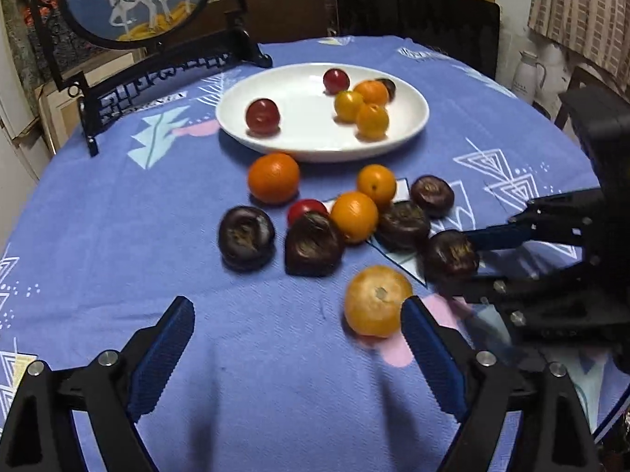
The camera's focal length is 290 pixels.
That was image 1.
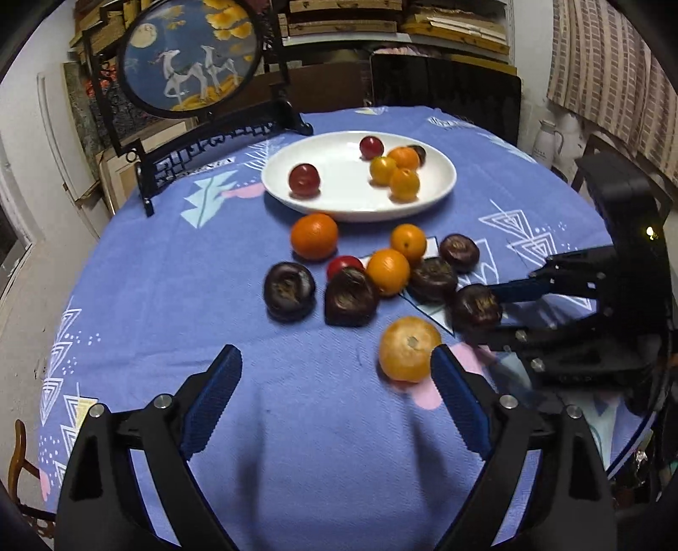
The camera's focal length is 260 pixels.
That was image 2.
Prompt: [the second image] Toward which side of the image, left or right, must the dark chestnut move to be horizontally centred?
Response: Left.

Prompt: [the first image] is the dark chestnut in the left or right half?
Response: Right.

